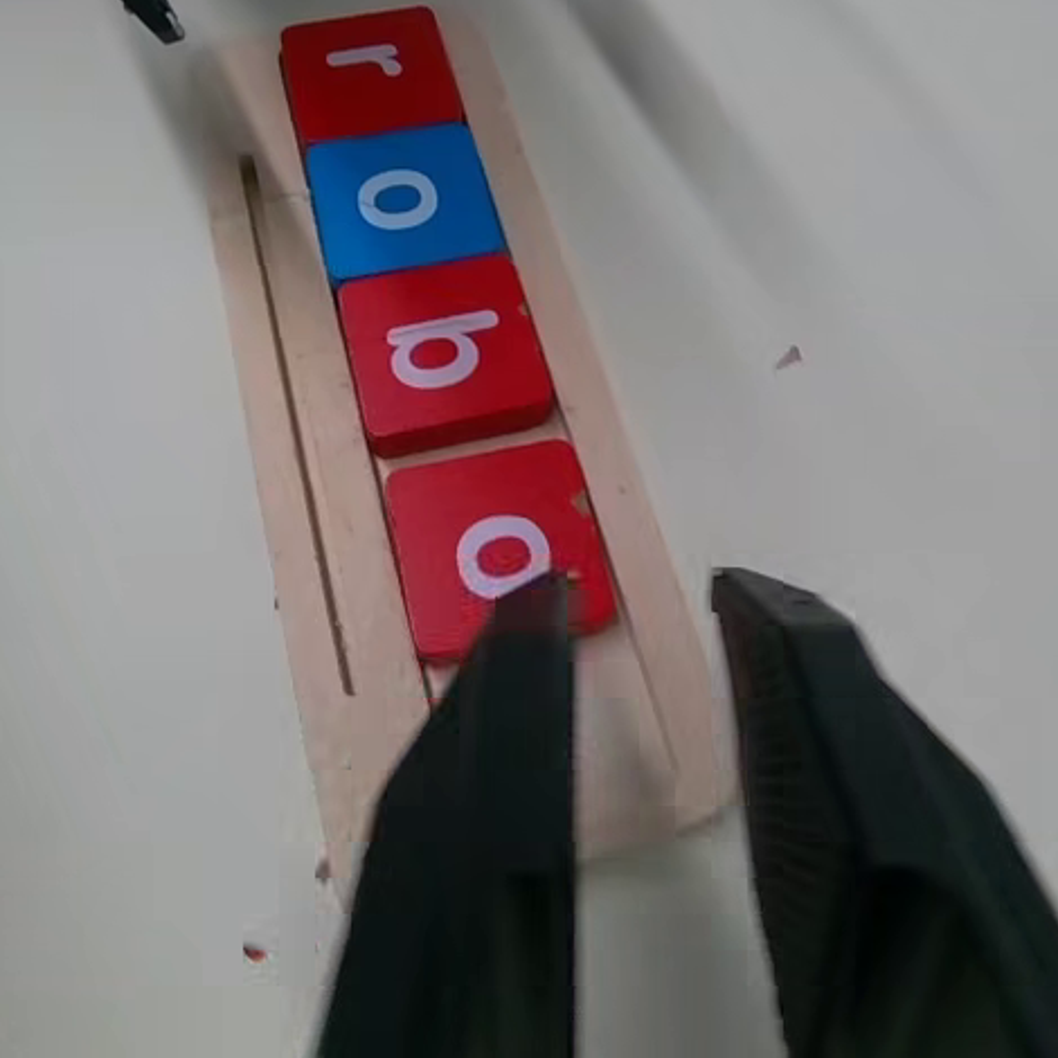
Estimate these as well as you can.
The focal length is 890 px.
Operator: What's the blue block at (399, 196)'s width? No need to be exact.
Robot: Something like 3 cm.
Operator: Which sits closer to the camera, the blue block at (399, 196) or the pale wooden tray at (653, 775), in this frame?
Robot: The closer one is the pale wooden tray.
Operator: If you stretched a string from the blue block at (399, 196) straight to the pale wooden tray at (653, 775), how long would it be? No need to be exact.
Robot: approx 10 cm
